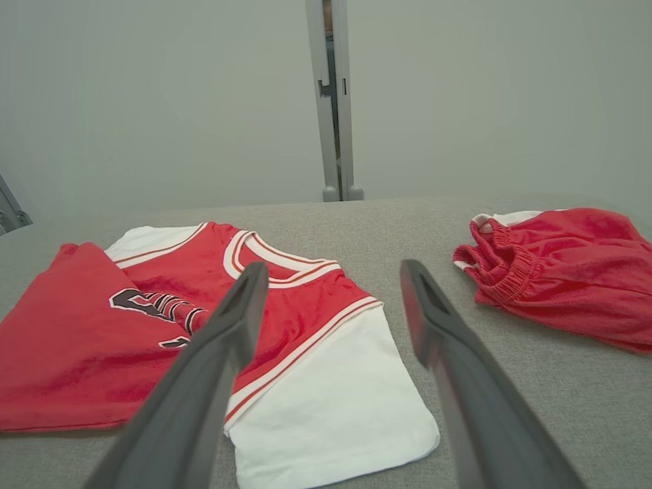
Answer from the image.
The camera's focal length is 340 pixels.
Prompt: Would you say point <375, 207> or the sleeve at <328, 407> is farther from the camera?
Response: point <375, 207>

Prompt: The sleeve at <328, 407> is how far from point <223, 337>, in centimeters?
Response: 19.6 centimeters

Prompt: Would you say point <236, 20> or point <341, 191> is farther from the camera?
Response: point <341, 191>

